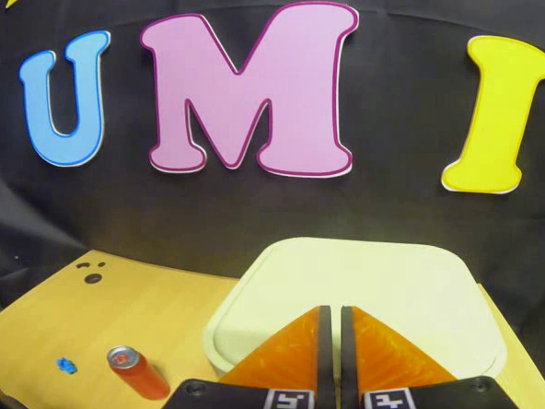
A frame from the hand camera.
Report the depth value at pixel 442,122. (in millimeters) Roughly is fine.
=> 360
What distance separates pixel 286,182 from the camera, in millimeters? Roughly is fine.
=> 471
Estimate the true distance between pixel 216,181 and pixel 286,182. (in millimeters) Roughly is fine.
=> 123
